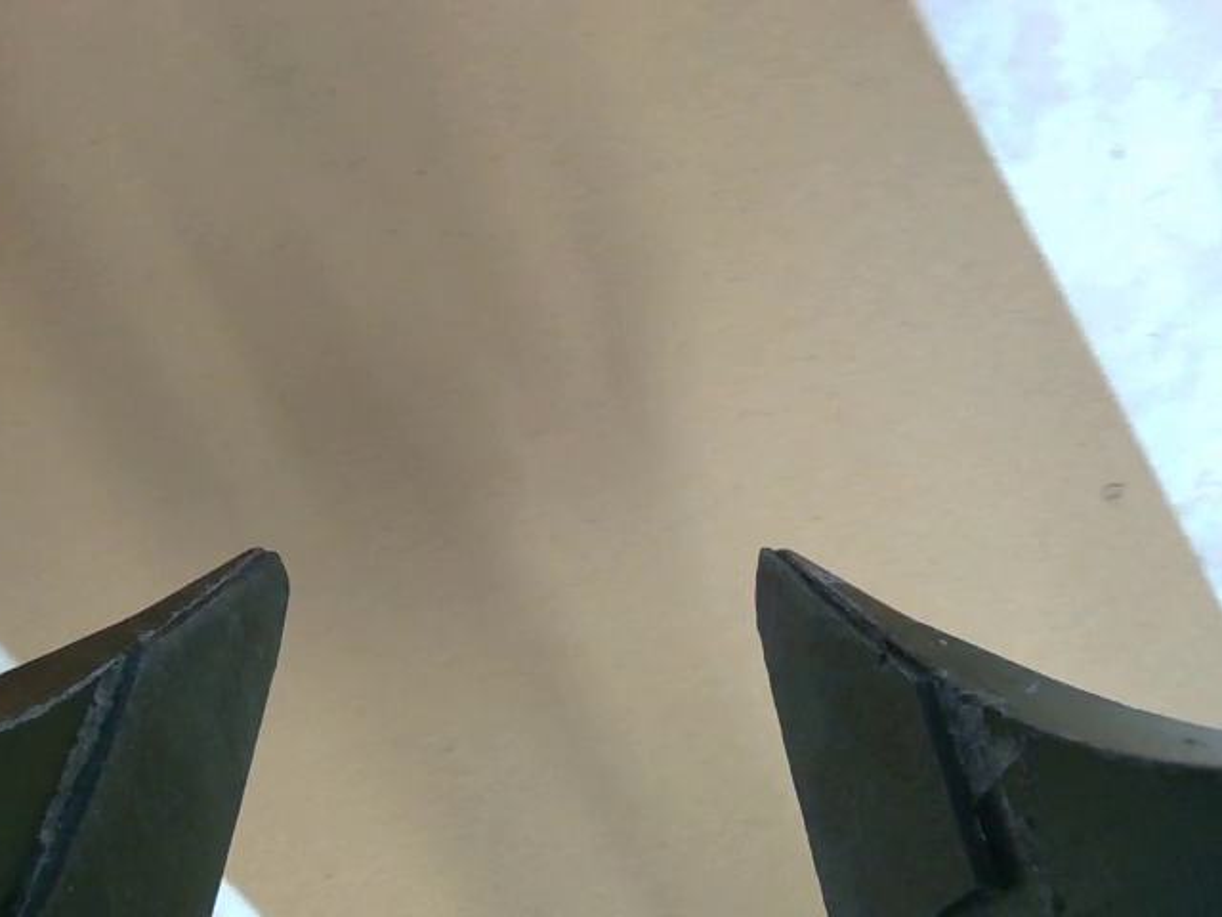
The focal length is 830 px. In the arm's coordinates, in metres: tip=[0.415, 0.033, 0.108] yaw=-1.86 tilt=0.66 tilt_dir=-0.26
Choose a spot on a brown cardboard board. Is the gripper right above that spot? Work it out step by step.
Brown cardboard board: at (512, 304)
Spot straight below the gripper: (523, 463)
Offset right in the picture ≈ -0.003 m
Offset up in the picture ≈ 0.044 m
Picture right, in the arm's axes = (cos(yaw), sin(yaw)) = (cos(-1.86), sin(-1.86)) = (-0.285, -0.958)
Picture up, in the arm's axes = (-sin(yaw), cos(yaw)) = (0.958, -0.285)
Move = offset right · picture right + offset up · picture up = -0.003 · (-0.285, -0.958) + 0.044 · (0.958, -0.285) = (0.043, -0.010) m
Goal = tip + move = (0.415, 0.033) + (0.043, -0.010) = (0.458, 0.023) m
Distance to move = √(0.043² + (-0.010)²) = 0.044 m
Lined up (within 0.02 m)? 0.044 ≥ 0.02, so no
